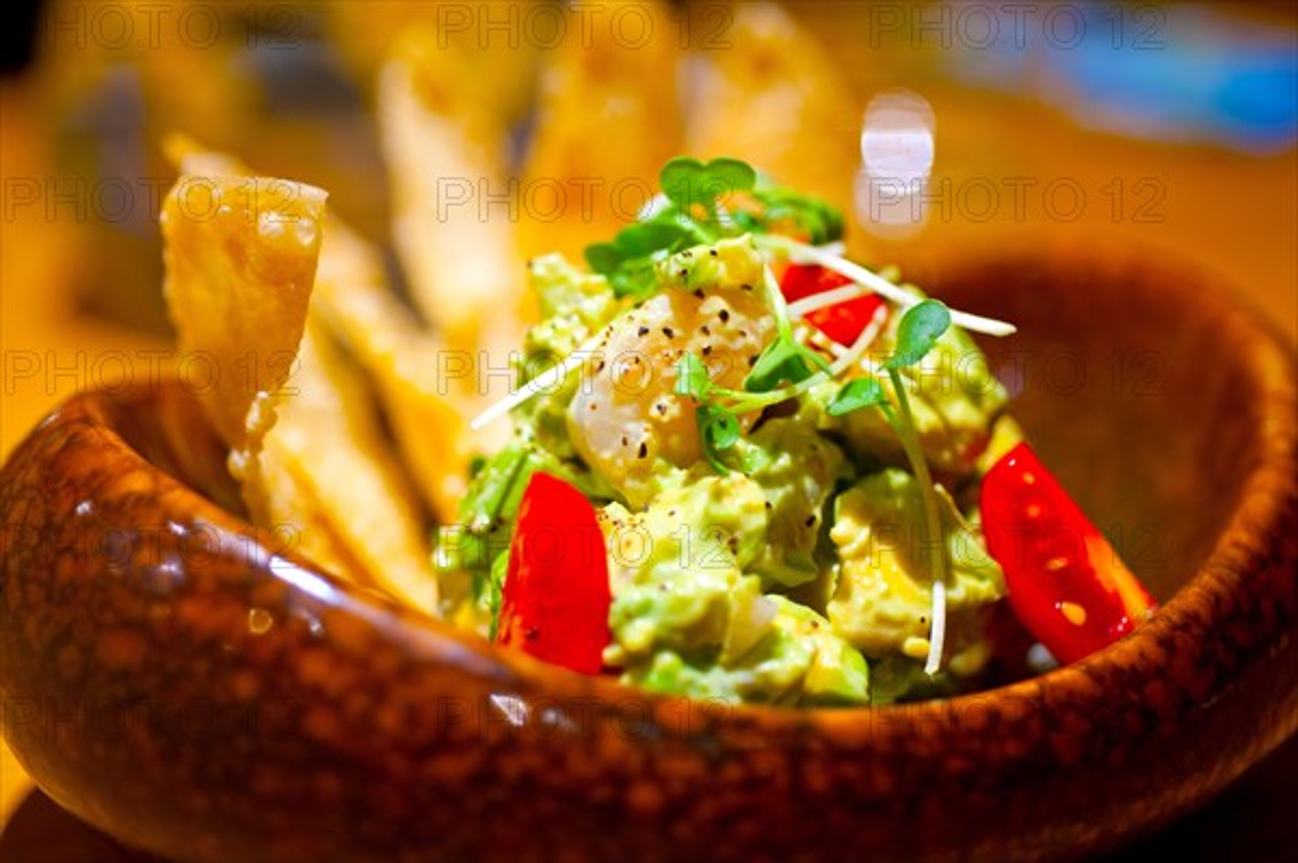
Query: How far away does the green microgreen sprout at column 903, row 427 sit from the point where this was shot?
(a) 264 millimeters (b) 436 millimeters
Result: a
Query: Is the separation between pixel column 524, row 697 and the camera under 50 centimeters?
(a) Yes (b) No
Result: a
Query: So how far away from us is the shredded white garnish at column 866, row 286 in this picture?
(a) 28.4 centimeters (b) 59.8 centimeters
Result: a
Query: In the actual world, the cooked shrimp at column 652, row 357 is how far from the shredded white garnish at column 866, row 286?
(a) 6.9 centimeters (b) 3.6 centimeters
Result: b
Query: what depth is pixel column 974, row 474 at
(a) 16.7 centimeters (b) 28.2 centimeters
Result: b
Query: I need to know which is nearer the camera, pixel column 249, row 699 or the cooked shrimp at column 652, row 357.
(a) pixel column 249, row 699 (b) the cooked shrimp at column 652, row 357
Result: a
